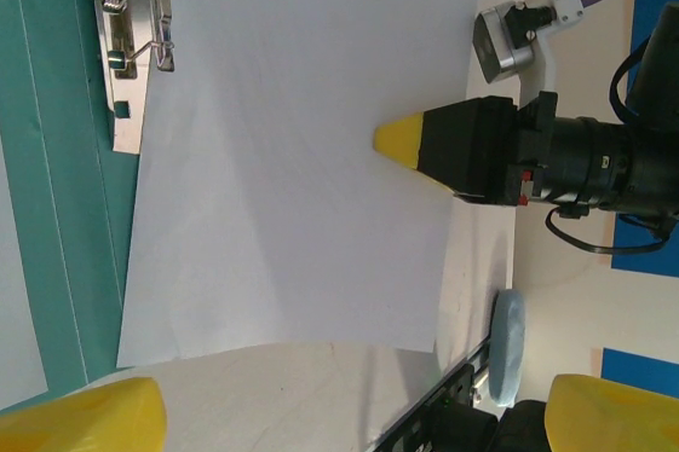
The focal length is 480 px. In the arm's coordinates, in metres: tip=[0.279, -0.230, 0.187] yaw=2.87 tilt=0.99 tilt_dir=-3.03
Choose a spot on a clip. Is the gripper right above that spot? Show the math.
Clip: at (130, 6)
Spot straight below the gripper: (17, 283)
Error right in the image ≈ 0.050 m
Error up in the image ≈ 0.117 m
Image right, in the arm's axes = (cos(yaw), sin(yaw)) = (cos(2.87), sin(2.87)) = (-0.963, 0.268)
Image up, in the arm's axes = (-sin(yaw), cos(yaw)) = (-0.268, -0.963)
Move = error right * image right + error up * image up = 0.050 * (-0.963, 0.268) + 0.117 * (-0.268, -0.963) = (-0.080, -0.099) m
Goal = tip + move = (0.279, -0.230) + (-0.080, -0.099) = (0.199, -0.329) m
Length of the move = sqrt((-0.080)^2 + (-0.099)^2) = 0.127 m
Lined up (within 0.02 m)? 0.127 >= 0.02, so no
